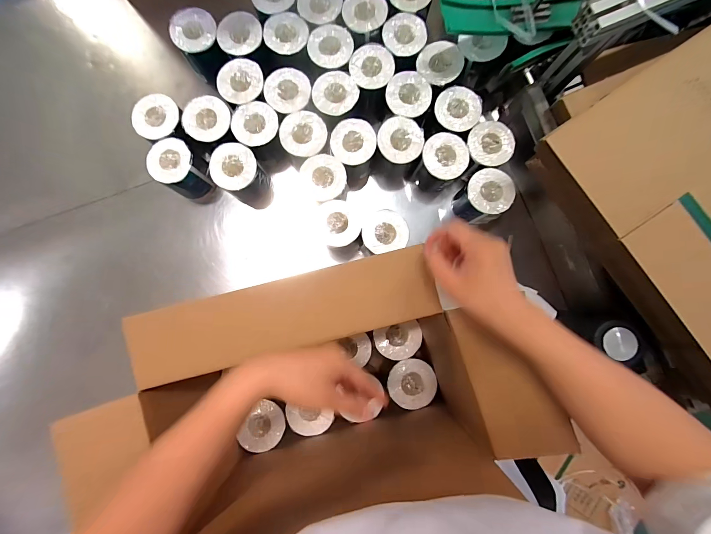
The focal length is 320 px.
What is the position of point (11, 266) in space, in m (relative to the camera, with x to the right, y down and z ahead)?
(-0.804, -0.002, 0.747)

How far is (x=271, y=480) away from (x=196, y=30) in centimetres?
84.8

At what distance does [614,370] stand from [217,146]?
70.8cm

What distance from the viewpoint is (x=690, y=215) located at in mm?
470

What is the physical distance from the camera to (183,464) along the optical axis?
290mm

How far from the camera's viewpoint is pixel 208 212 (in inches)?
29.06

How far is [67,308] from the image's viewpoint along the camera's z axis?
76.7 centimetres

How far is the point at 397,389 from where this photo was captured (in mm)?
605

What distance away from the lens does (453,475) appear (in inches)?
17.97

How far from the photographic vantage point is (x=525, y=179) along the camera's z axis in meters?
0.715

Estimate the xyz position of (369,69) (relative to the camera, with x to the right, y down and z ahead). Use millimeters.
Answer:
(28, -398, 645)

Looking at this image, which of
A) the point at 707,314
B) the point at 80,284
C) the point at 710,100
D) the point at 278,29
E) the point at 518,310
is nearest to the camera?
the point at 518,310

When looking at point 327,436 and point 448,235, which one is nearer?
point 448,235

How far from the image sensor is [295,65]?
64.6 centimetres

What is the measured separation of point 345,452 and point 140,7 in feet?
3.656

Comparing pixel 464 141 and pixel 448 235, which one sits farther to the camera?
pixel 464 141

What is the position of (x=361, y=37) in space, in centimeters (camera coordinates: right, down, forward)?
(1.2, -47.0, 65.6)

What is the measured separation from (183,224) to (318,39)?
0.501 metres

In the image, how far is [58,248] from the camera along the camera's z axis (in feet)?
2.525

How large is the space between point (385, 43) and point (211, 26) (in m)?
0.353

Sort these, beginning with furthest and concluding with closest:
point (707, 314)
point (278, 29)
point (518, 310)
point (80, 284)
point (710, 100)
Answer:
1. point (80, 284)
2. point (278, 29)
3. point (707, 314)
4. point (710, 100)
5. point (518, 310)

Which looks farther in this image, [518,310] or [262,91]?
[262,91]

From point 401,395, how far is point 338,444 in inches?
5.62
